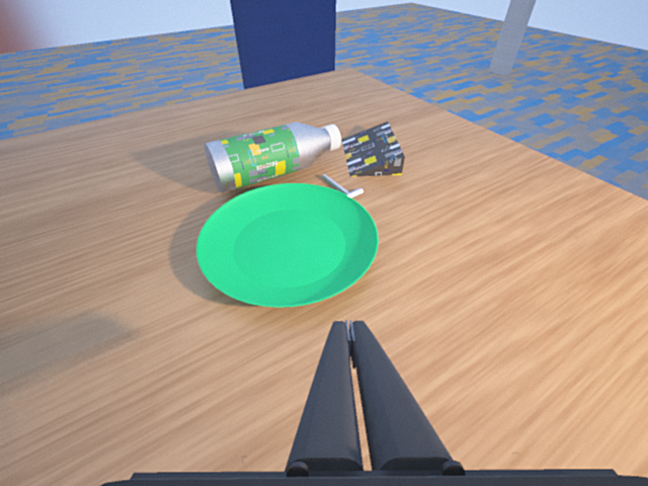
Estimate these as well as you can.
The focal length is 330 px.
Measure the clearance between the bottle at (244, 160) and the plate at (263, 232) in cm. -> 1.6
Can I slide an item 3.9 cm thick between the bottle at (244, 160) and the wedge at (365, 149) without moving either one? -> No.
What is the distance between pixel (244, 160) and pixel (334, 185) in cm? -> 10.3
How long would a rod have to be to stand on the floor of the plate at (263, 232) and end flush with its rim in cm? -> 1.4
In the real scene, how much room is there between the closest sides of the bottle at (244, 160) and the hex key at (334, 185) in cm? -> 1.8
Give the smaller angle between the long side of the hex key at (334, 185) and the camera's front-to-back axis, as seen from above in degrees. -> 35
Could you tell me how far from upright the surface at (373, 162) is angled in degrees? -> 70
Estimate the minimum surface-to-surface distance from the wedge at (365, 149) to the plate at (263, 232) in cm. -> 5.5
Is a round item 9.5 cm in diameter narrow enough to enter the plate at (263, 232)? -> Yes.
